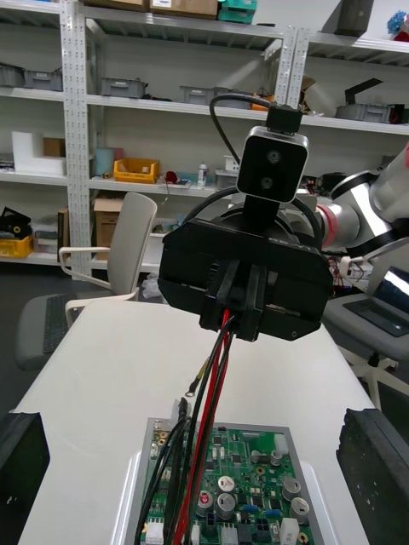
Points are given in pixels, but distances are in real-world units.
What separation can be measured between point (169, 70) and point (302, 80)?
1057 millimetres

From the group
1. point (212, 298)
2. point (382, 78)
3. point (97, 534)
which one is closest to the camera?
point (212, 298)

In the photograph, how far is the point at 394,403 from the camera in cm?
173.8

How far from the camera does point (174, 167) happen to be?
2951 mm

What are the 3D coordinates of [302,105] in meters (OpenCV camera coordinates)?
(0.766, -1.271, 2.534)

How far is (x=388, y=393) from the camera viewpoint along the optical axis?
5.912 ft

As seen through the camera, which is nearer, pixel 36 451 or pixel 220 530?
pixel 36 451

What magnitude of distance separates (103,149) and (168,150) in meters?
0.558

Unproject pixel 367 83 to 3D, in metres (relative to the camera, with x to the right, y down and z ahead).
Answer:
(1.184, -1.347, 2.360)

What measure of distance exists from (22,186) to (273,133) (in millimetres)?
3178

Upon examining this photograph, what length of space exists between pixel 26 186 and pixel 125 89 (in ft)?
4.203

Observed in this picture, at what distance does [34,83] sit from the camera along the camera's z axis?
7.468 ft

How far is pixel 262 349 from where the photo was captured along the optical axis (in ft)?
2.901

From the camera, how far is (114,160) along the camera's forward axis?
2711mm

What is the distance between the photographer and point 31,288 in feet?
8.604

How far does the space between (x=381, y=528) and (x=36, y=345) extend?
1318 millimetres

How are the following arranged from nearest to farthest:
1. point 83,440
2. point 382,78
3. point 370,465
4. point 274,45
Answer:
point 370,465 < point 83,440 < point 274,45 < point 382,78

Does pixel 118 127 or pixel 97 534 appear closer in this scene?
pixel 97 534

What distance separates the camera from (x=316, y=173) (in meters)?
3.018

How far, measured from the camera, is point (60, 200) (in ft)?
9.629

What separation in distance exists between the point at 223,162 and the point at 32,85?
153.5 cm

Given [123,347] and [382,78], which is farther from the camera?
[382,78]

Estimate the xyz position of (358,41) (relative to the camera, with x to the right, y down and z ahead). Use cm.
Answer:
(105.6, -155.6, 223.0)
